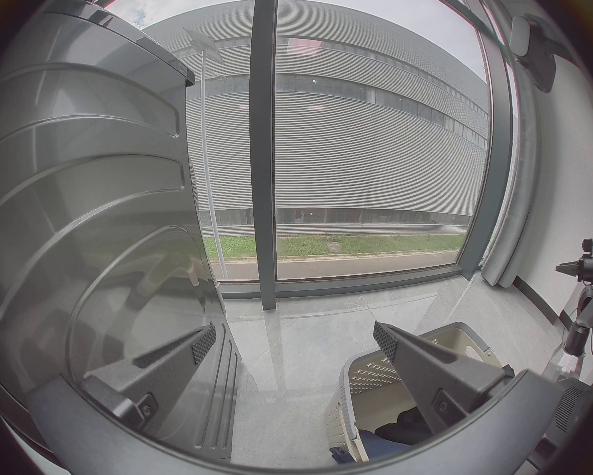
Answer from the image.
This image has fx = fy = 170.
Question: Compare the depth of the basket at (359, 382) and pixel (353, 106). Which is farther?
Answer: Of the pair the basket at (359, 382) and pixel (353, 106), the one farther out is pixel (353, 106).

Question: I'm wondering how far pixel (243, 283) is from the basket at (359, 382). Use metres.
Answer: Measured in 3D, the distance from the basket at (359, 382) to pixel (243, 283) is 0.711 metres.

Question: Find the depth of pixel (140, 269). Use metres.
Answer: In camera coordinates, pixel (140, 269) has a depth of 0.142 metres.

